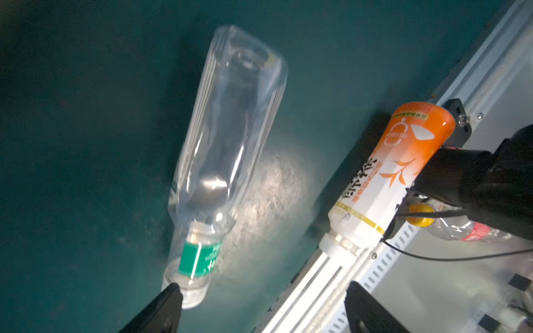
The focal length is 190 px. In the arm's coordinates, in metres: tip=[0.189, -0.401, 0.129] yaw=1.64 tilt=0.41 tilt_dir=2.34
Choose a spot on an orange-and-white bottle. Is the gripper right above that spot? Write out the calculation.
Orange-and-white bottle: pixel (389, 175)
Going straight down, the gripper lands at: (230, 201)
Error right in the picture ≈ 0.162 m
Error up in the picture ≈ 0.026 m
Picture right, in the arm's axes = (cos(yaw), sin(yaw)) = (cos(1.64), sin(1.64)) = (-0.069, 0.998)
Picture up, in the arm's axes = (-sin(yaw), cos(yaw)) = (-0.998, -0.069)
Move = error right · picture right + error up · picture up = 0.162 · (-0.069, 0.998) + 0.026 · (-0.998, -0.069) = (-0.037, 0.160) m
New position = tip + move = (0.189, -0.401) + (-0.037, 0.160) = (0.152, -0.241) m
Distance to move = √((-0.037)² + 0.160²) = 0.164 m
Lined up (within 0.02 m)? 0.164 ≥ 0.02, so no
